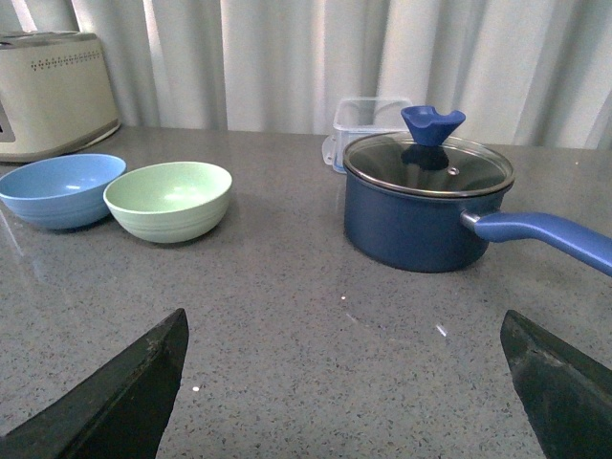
1. hey which is further back, the spot at pixel (x=499, y=282) or the spot at pixel (x=323, y=361)
The spot at pixel (x=499, y=282) is deeper.
2. hey which is further back, the spot at pixel (x=207, y=142) or the spot at pixel (x=293, y=163)
The spot at pixel (x=207, y=142) is deeper.
3. hey which is further back, the spot at pixel (x=99, y=168) or the spot at pixel (x=572, y=327)
The spot at pixel (x=99, y=168) is deeper.
4. Q: distance between the spot at pixel (x=215, y=314) and the spot at pixel (x=323, y=361)?
10 centimetres or so.
5. Tell me how far it is between the spot at pixel (x=499, y=282) and the spot at pixel (x=293, y=163).
approx 38 centimetres
6. Would the spot at pixel (x=215, y=314) be more than 20 centimetres from the camera in this shot? (yes/no)
Yes.
7. How far apart are the spot at pixel (x=99, y=168) and the spot at pixel (x=207, y=142) in real space, point to point?
They're about 26 centimetres apart.
